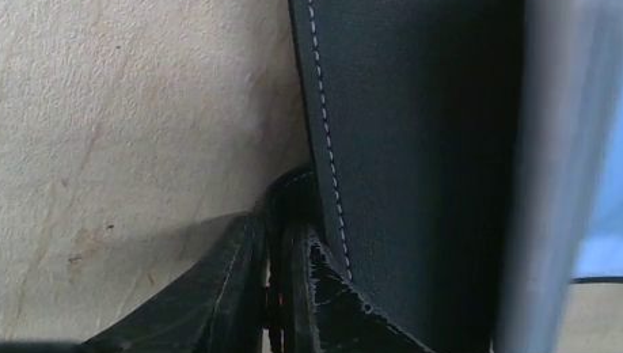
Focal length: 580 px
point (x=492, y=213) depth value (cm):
15.7
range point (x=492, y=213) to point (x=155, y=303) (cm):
9.8
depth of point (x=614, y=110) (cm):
16.5
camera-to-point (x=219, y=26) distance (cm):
13.0
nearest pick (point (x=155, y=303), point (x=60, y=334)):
point (x=155, y=303)
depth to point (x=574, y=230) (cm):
16.0
